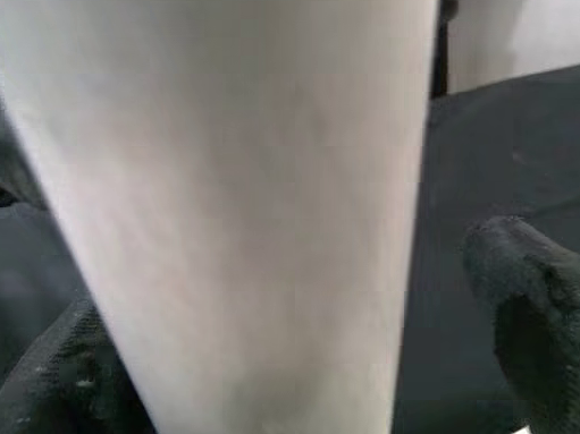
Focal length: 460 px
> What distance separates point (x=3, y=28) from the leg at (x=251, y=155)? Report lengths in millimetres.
The leg at (x=251, y=155) lies at a distance from point (x=3, y=28) of about 27 mm.
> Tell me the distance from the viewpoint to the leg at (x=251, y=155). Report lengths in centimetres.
The leg at (x=251, y=155) appears at a camera distance of 4.9 cm.
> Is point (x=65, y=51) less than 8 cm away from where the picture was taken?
Yes
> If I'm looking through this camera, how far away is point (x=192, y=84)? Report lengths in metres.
Along the camera's viewing axis, point (x=192, y=84) is 0.045 m out.
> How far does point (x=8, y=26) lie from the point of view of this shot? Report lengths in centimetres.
The estimated depth of point (x=8, y=26) from the camera is 4.4 cm.
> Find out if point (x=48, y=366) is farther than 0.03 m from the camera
Yes
